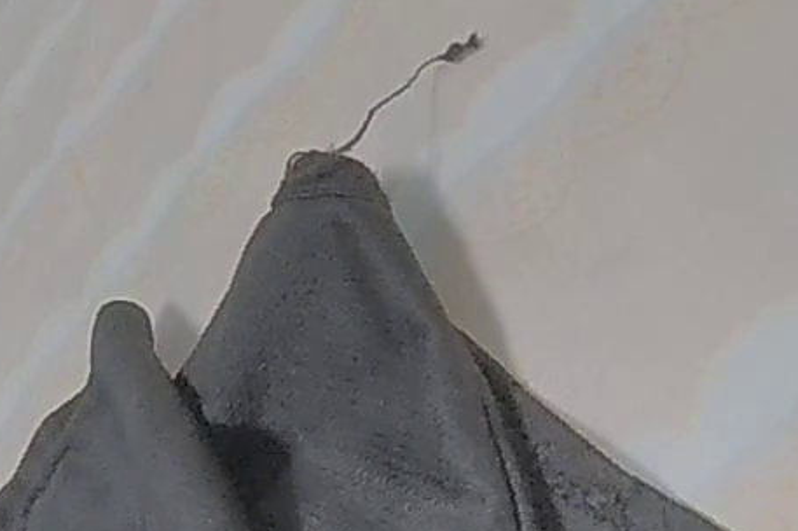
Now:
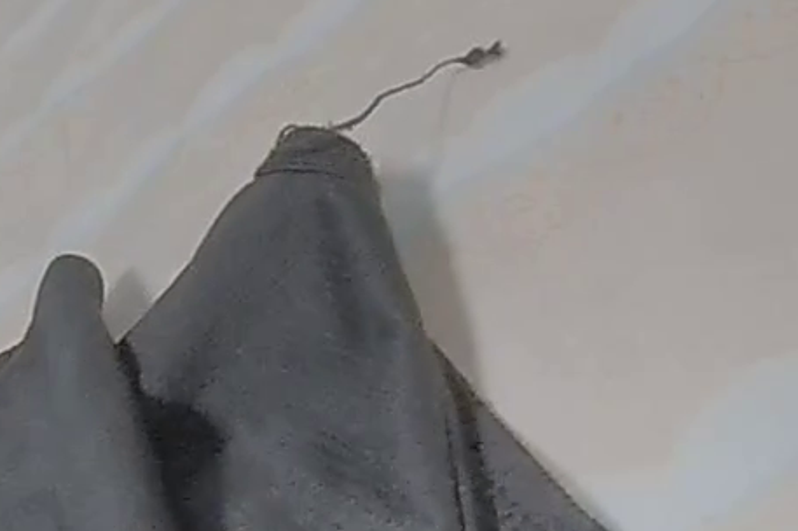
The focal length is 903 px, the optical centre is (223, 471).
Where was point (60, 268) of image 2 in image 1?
[107, 315]
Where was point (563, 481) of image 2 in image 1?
[600, 445]
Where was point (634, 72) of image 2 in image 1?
[605, 45]
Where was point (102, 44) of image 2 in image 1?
[99, 83]
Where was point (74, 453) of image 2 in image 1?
[155, 490]
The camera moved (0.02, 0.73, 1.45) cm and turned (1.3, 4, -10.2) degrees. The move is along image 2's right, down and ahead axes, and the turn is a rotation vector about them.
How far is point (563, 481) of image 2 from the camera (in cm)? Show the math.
Same point in image 1: (600, 445)
Lens distortion: too large to triangulate
Depth ≈ 12.5 cm
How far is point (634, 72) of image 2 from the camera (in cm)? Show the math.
Same point in image 1: (605, 45)
Lens distortion: too large to triangulate
Depth ≈ 14.3 cm
